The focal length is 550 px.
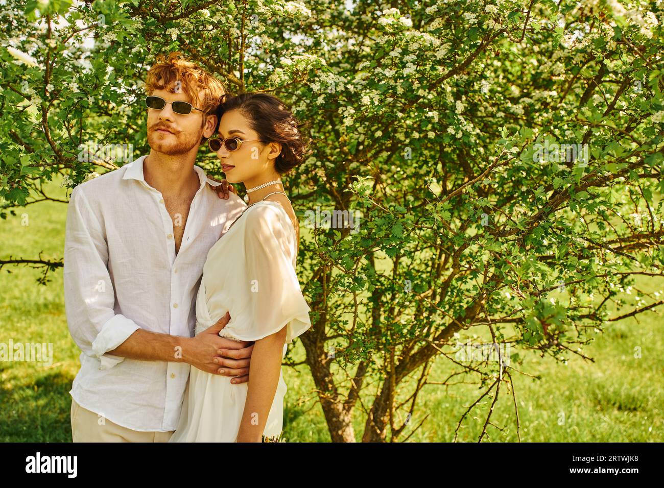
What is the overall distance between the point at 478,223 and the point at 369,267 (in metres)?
0.77

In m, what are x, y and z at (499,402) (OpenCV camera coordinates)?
(2.07, 1.96, 6.85)

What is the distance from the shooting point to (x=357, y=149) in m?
4.34

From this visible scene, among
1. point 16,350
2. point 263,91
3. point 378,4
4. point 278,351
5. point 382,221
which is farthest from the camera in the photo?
point 16,350

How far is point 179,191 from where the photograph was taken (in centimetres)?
272

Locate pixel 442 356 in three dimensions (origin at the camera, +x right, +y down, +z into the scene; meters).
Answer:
(1.57, 1.60, 7.89)

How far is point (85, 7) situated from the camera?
8.96 feet

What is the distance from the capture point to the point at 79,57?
4.23m

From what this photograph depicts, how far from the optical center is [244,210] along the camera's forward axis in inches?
108

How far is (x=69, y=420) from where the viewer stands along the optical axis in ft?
20.7

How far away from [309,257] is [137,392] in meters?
2.16

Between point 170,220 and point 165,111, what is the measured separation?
513mm

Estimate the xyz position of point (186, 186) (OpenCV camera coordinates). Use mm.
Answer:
(-724, -286, 2764)

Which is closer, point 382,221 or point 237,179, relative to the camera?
point 237,179

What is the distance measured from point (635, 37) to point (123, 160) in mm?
3329

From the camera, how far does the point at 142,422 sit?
7.93ft

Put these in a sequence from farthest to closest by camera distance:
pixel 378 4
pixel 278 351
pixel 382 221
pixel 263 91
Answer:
1. pixel 378 4
2. pixel 263 91
3. pixel 382 221
4. pixel 278 351

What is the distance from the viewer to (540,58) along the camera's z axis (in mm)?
4566

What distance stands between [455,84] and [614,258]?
170 centimetres

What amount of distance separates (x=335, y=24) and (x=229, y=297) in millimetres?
3125

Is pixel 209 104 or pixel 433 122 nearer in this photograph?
pixel 209 104

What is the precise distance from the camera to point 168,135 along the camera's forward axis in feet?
8.51

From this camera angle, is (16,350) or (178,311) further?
(16,350)
